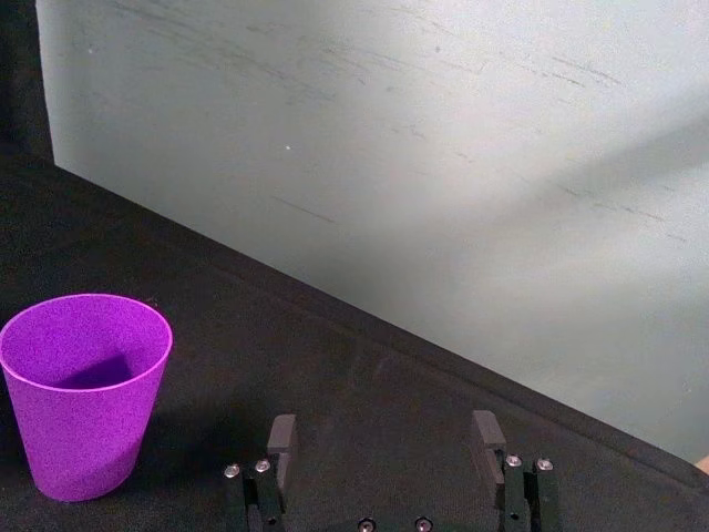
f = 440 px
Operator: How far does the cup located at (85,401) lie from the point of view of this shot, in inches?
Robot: 6.3 inches
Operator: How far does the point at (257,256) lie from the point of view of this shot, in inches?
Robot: 31.6 inches
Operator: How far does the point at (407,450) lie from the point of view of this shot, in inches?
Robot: 11.7 inches
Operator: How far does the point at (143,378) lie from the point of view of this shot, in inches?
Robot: 6.7 inches
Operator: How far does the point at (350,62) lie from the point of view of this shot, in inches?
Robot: 24.9 inches
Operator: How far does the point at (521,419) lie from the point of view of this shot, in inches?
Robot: 14.1 inches
